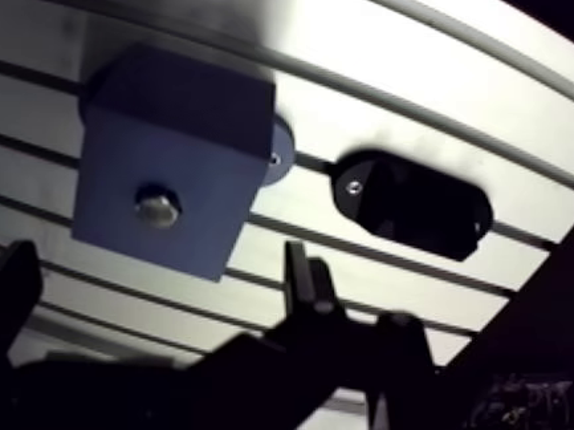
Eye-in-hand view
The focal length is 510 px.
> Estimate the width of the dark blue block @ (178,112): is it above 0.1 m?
Nope
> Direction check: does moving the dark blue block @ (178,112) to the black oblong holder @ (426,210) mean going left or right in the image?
right
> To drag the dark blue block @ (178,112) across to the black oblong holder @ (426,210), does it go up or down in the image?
down
